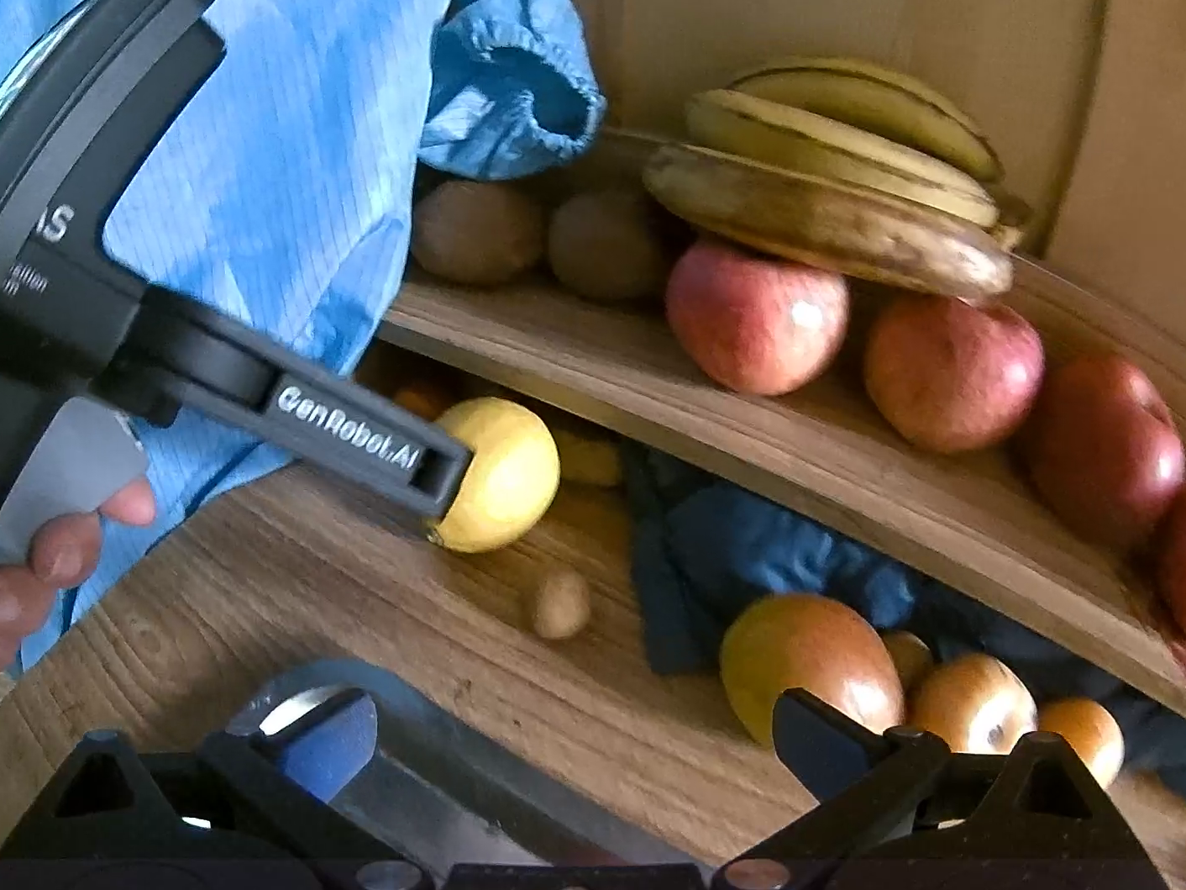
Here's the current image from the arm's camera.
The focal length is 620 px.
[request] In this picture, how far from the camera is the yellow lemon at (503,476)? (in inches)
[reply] Its depth is about 8.6 inches.
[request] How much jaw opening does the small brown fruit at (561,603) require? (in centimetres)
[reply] Around 2.2 centimetres, I'd say.
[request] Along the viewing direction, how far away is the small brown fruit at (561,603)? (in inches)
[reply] Depth: 8.2 inches.
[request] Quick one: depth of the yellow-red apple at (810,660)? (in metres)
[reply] Looks like 0.170 metres.
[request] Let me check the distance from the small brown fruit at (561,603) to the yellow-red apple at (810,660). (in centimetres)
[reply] About 8.3 centimetres, straight-line.
